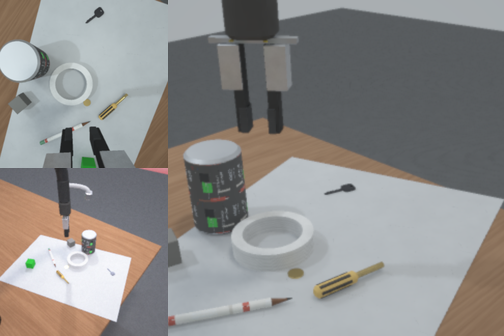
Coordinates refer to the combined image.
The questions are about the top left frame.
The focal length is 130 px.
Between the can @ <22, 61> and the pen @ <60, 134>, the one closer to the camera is the can.
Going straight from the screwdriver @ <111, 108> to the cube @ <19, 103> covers 22 centimetres.
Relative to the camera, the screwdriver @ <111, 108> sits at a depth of 34 centimetres.
